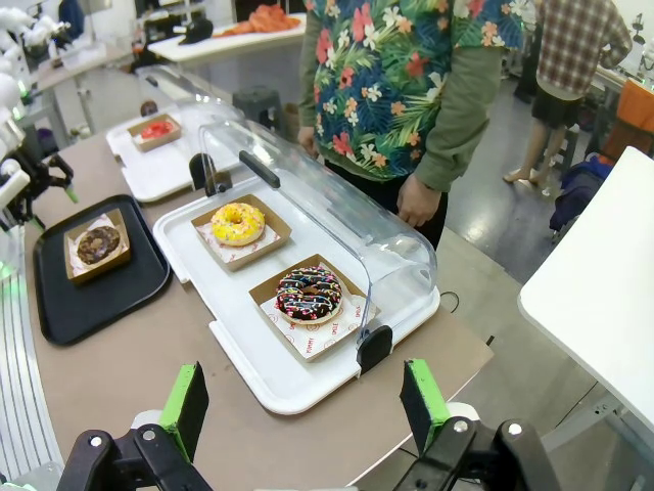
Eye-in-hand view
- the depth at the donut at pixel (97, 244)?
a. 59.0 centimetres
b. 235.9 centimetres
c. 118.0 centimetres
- a.
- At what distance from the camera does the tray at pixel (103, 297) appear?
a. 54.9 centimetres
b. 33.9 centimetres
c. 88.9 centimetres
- a.
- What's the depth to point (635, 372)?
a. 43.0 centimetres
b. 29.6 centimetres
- a.
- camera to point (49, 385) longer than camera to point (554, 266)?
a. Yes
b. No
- b.
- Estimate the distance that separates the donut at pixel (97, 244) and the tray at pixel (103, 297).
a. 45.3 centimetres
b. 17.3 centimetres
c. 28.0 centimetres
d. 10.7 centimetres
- d.
